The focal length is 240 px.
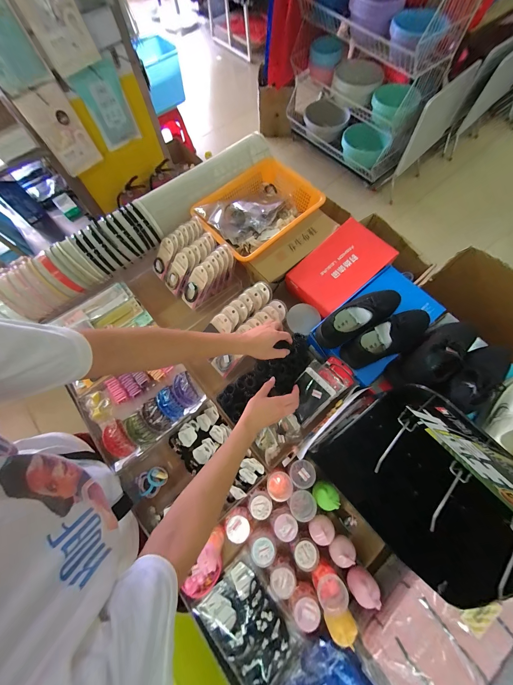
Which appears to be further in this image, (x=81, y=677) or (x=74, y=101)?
(x=74, y=101)

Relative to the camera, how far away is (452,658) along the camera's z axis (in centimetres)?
42.3

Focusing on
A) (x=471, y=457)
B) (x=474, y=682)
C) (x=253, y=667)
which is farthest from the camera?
(x=253, y=667)

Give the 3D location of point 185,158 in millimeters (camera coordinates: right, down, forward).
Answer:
(-655, -1689, 2205)

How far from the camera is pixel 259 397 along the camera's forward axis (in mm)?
560

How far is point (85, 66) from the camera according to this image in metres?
1.11

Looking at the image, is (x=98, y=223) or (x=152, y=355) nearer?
(x=152, y=355)

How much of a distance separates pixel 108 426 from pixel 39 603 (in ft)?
1.67

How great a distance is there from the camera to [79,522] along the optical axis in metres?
0.27

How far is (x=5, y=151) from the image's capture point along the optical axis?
118.4 cm

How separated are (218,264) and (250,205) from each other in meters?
0.23

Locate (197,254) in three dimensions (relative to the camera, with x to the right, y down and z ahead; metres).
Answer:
(-0.187, -0.279, 0.764)

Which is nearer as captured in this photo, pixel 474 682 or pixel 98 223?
pixel 474 682

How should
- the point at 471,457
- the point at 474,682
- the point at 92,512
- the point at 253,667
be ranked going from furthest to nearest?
the point at 253,667 → the point at 474,682 → the point at 471,457 → the point at 92,512

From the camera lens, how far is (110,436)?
635 millimetres

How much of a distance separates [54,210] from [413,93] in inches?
109.05

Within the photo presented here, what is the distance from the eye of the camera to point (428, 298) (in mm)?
674

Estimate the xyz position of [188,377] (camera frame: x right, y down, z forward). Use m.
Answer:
(-0.200, 0.103, 0.703)

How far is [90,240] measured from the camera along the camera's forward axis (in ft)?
2.44

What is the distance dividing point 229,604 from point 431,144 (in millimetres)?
2972

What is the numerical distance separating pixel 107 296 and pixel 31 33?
120.8 cm

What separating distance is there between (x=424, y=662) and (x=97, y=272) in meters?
1.20

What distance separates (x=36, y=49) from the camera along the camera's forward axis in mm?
1036
